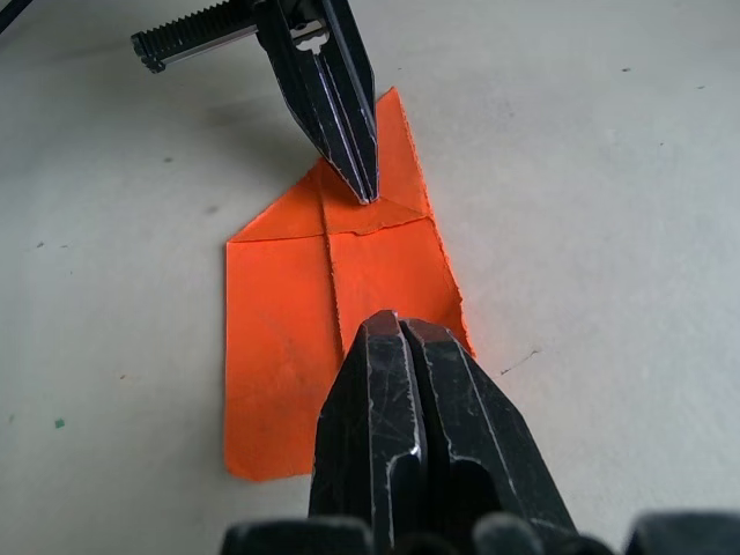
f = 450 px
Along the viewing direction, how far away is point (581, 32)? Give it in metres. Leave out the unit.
0.209
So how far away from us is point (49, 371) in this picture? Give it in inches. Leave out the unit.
5.3
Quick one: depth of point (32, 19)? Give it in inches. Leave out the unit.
9.4
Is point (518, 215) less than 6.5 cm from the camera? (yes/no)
No
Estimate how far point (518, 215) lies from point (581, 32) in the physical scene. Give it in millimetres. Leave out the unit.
117
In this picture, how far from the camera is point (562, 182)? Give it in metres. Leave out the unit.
0.162
